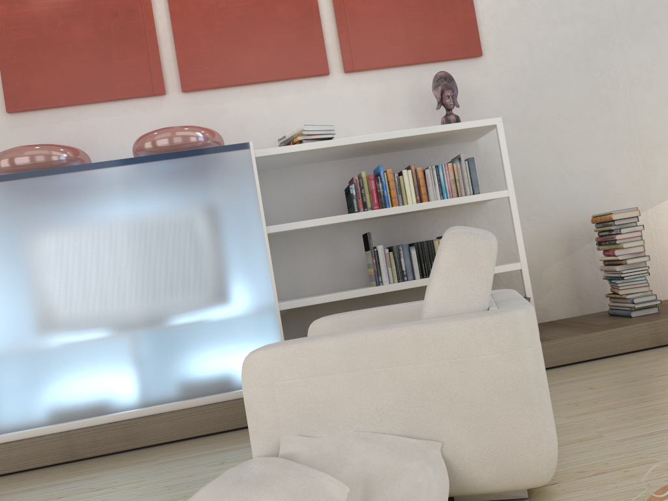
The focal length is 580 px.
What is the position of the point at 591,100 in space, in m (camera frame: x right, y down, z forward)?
(1.89, -1.10, 4.24)

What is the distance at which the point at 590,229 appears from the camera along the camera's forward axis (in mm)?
4190

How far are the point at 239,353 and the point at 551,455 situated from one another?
6.25 ft

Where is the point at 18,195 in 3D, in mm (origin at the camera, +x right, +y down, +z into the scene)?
(-1680, -294, 3081)

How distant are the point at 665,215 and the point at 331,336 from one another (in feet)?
11.6

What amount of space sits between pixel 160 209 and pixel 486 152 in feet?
7.55

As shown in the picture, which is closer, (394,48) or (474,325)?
(474,325)

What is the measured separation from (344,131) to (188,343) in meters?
1.80

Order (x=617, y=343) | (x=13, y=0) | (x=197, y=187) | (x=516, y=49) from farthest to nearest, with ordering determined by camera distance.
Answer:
(x=516, y=49)
(x=13, y=0)
(x=617, y=343)
(x=197, y=187)

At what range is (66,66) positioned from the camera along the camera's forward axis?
12.4 feet

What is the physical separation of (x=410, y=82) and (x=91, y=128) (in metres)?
2.19

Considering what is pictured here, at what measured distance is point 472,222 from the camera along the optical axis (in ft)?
13.4

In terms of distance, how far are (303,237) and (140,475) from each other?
6.04 ft

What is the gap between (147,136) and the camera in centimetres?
330

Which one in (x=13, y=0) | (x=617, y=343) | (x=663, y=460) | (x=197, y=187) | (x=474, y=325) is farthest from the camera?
(x=13, y=0)

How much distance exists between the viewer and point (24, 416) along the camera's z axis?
303 centimetres

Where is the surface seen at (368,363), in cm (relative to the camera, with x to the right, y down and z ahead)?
(10, 34, 172)

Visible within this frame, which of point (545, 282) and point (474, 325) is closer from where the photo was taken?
point (474, 325)

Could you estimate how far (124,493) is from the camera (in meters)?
2.40

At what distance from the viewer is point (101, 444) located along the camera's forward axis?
9.97ft

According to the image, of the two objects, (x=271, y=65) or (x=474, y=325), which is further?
(x=271, y=65)

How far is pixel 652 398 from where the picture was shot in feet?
8.23

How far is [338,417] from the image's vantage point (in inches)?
68.6
